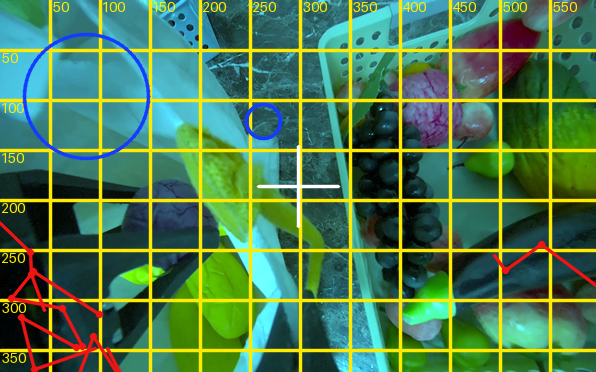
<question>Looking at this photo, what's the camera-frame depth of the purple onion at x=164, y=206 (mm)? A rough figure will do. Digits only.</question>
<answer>127</answer>
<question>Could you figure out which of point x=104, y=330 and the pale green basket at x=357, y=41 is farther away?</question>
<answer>pale green basket at x=357, y=41</answer>
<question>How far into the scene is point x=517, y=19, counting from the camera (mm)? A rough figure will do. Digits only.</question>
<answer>180</answer>
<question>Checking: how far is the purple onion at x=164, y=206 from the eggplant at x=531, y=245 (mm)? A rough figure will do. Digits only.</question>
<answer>238</answer>
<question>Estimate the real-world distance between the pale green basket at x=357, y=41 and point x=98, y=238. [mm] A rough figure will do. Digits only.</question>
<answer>233</answer>
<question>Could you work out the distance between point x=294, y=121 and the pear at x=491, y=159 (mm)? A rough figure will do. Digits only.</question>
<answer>204</answer>
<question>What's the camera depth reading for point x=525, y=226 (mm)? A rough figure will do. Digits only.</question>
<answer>148</answer>
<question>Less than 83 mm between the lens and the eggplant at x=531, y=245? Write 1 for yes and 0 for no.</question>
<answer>0</answer>
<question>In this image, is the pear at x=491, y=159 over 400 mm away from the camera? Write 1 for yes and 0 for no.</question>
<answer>0</answer>
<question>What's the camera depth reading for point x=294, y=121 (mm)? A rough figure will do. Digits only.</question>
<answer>273</answer>
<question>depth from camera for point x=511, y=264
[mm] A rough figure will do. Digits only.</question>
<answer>138</answer>
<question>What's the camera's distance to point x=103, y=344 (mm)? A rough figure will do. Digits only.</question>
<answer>87</answer>
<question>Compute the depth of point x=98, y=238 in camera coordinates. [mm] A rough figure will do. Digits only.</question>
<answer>88</answer>
